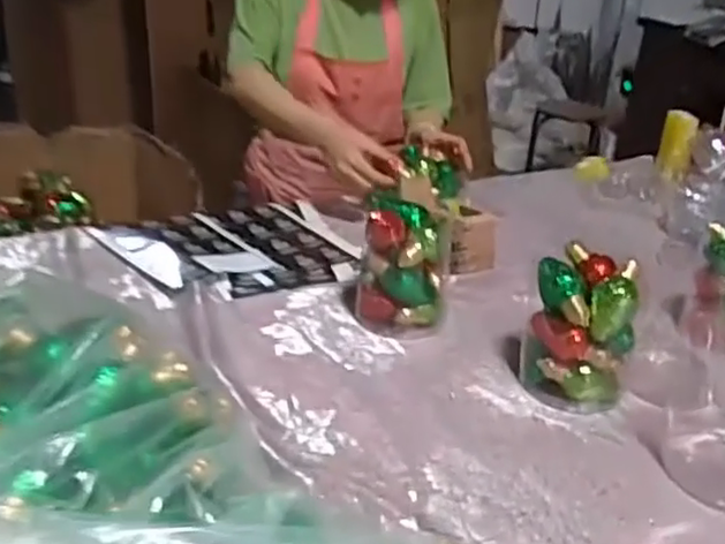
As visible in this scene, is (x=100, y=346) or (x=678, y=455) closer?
(x=100, y=346)

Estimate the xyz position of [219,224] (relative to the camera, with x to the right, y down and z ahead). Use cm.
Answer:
(-23.5, -7.9, 126.2)

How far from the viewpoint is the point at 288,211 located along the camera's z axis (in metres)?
1.329

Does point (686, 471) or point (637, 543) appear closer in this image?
point (637, 543)

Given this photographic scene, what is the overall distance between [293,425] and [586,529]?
1.035 ft

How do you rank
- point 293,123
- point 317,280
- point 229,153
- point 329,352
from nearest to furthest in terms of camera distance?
point 329,352, point 317,280, point 293,123, point 229,153

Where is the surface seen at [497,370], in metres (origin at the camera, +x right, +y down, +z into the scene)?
(0.168, 0.123, 0.931)

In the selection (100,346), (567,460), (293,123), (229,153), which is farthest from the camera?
(229,153)

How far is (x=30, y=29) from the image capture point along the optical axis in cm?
245.1

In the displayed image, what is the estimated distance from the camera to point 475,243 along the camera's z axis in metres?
1.130

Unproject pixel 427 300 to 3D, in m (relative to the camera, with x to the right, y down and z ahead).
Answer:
(0.084, 0.037, 0.979)

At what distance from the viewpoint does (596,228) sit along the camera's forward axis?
1366 millimetres

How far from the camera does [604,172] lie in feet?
5.352

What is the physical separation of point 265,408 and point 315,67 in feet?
2.820

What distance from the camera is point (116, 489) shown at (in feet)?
1.877

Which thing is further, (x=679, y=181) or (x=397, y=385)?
(x=679, y=181)

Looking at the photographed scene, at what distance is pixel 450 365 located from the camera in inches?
36.73

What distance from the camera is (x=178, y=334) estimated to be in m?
0.942

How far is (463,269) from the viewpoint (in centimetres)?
113.2

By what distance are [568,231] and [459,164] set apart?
0.239m

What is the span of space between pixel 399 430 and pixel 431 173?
614 mm

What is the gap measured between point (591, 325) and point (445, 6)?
177.9cm

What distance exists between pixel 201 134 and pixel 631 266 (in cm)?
195.5
